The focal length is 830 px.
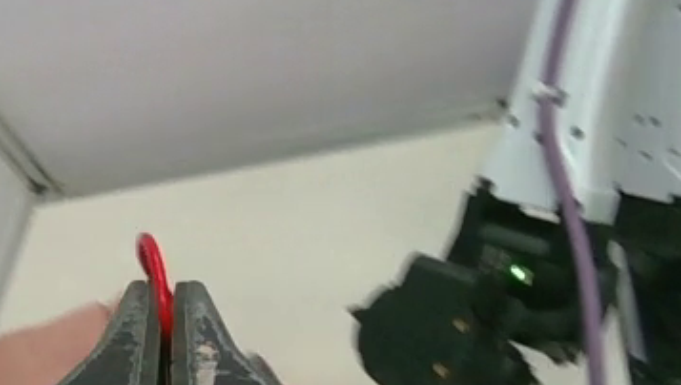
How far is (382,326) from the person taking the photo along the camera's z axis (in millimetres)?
430

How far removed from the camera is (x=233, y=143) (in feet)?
3.60

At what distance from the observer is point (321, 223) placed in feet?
3.04

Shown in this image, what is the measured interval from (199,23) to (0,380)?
475mm

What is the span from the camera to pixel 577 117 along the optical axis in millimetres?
454

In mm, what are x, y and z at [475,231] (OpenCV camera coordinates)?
(71, 21, 475)

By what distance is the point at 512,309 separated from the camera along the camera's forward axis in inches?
17.49

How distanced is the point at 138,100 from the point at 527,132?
68.6 centimetres

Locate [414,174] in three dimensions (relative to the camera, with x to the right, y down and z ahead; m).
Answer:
(0.076, -0.020, 0.934)

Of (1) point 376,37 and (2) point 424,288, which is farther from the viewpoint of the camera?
(1) point 376,37

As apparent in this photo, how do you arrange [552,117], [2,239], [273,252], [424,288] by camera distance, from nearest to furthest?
[424,288] < [552,117] < [273,252] < [2,239]

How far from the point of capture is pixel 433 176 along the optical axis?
0.93 m

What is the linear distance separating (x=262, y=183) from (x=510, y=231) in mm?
560

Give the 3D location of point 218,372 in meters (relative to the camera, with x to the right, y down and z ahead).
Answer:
(-0.015, 0.021, 0.097)

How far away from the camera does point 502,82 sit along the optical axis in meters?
1.01

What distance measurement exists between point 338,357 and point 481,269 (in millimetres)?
389

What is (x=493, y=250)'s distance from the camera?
0.46 m

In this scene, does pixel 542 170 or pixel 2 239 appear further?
pixel 2 239

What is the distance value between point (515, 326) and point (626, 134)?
9.15 inches

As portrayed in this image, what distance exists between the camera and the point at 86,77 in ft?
3.33

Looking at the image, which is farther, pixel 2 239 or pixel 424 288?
pixel 2 239

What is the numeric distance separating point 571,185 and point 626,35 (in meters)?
0.08

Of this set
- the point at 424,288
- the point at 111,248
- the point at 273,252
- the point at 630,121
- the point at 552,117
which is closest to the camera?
the point at 424,288
